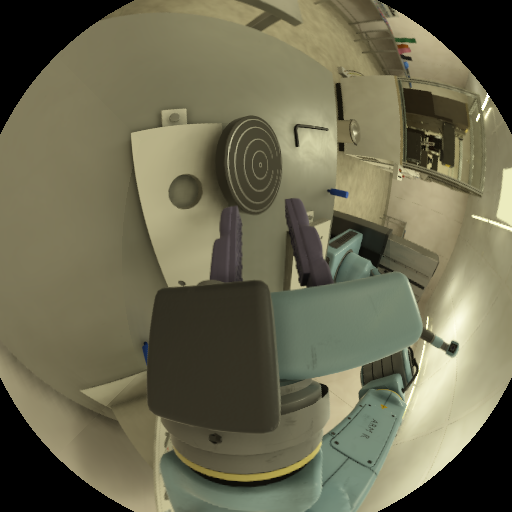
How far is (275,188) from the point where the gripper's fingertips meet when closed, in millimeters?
90

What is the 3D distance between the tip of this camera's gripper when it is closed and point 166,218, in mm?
67

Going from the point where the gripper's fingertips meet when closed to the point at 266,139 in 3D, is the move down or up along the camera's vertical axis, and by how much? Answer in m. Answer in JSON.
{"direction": "up", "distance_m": 0.087}

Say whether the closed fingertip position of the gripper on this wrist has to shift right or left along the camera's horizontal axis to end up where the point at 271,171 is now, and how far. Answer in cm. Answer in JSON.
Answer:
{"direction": "right", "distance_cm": 2.7}

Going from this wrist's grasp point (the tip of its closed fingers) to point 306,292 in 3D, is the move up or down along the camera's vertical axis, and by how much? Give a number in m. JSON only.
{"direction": "down", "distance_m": 0.042}

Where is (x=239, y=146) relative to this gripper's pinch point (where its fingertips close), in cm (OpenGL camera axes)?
(-0.3, 5.9, -0.2)

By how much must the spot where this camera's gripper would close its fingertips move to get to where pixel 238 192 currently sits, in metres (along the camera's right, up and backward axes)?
(-0.004, 0.023, -0.018)

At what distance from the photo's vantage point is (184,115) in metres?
0.108

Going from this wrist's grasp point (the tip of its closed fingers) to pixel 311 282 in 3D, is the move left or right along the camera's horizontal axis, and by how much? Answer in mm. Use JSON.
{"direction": "right", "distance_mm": 36}

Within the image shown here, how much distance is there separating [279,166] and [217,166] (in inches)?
3.63

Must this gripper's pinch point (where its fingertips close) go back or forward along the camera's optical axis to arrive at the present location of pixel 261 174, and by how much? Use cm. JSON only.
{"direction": "forward", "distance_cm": 3.8}

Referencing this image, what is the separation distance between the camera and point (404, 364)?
0.158 meters

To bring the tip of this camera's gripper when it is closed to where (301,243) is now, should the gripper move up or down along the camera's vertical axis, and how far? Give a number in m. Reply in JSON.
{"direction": "down", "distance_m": 0.023}

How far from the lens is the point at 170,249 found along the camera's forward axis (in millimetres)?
142

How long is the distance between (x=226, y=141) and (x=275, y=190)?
0.091m

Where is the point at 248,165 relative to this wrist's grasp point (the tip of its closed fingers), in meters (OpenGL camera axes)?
(0.004, 0.049, -0.018)

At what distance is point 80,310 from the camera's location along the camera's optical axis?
10.8 centimetres

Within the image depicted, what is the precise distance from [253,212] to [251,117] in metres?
0.091

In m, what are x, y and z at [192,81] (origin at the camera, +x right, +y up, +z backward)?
(-0.062, 0.169, -0.094)

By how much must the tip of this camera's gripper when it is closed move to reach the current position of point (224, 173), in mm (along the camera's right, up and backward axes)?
(-13, 32, 0)
